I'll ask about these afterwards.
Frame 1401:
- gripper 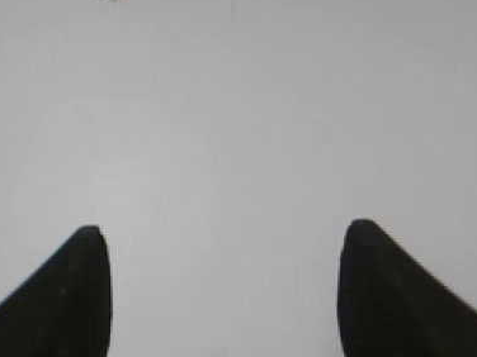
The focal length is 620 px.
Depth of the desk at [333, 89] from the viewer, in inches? Around 14.8 in
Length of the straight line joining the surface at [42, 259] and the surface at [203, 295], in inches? Around 3.6 in
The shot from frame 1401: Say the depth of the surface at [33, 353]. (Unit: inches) Around 3.1 in
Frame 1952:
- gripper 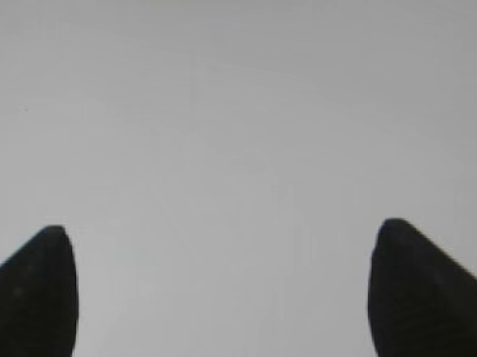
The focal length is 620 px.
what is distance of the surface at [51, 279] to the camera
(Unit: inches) Around 4.1 in
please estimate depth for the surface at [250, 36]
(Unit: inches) Around 18.9 in
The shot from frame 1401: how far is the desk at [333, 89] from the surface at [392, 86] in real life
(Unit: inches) Around 1.4 in
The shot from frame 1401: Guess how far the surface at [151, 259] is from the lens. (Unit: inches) Around 13.4 in
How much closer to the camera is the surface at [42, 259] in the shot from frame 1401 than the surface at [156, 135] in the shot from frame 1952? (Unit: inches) 3.2 in
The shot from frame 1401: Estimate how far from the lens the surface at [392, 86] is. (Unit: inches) Around 14.8 in
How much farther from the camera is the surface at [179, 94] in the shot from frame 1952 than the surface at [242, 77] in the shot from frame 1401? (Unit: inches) 2.5 in
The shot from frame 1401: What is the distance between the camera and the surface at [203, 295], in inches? Around 13.1 in
